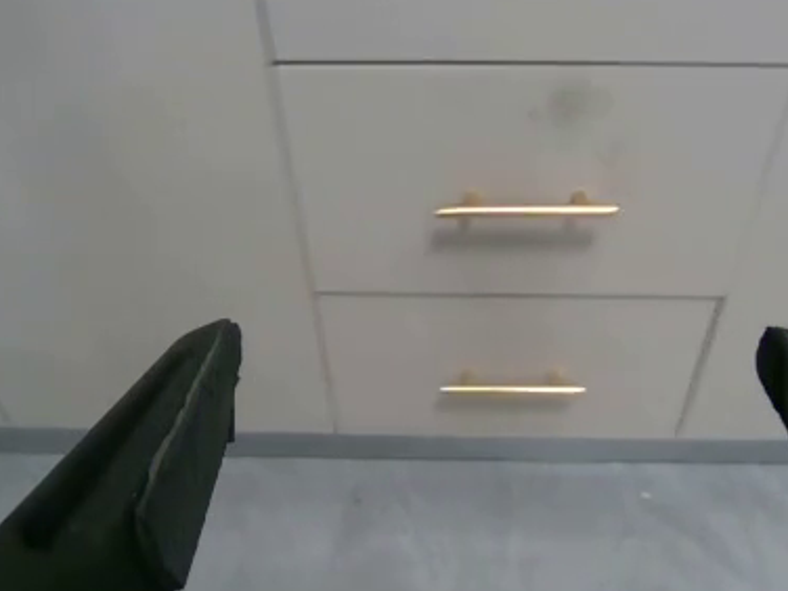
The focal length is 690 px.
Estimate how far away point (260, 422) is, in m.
0.883
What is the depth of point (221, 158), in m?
0.612
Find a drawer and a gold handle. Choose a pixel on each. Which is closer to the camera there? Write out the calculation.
Drawer: pixel (617, 348), depth ≈ 79.7 cm
Gold handle: pixel (579, 206), depth ≈ 64.7 cm
Compare the depths: 64.7 < 79.7
Closer: gold handle
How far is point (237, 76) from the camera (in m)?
0.560
